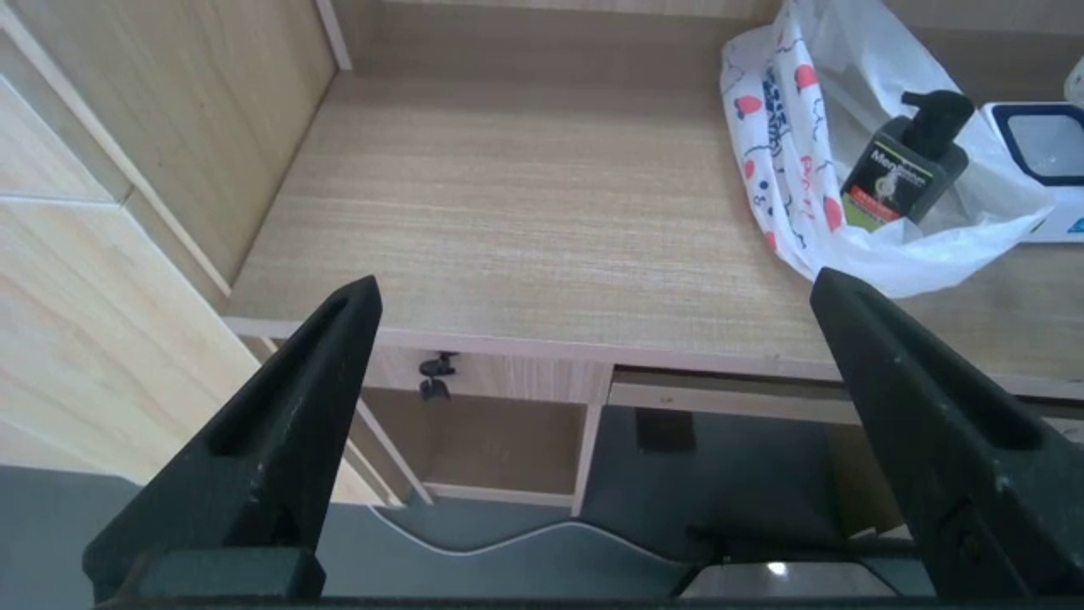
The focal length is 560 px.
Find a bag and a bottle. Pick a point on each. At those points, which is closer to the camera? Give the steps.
Bag: pixel (788, 119), depth ≈ 45.5 cm
Bottle: pixel (912, 161), depth ≈ 39.2 cm
Depths: 39.2 < 45.5
Answer: bottle
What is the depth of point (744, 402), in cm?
49.8
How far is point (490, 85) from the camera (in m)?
0.570
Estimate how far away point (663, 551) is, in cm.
95.0
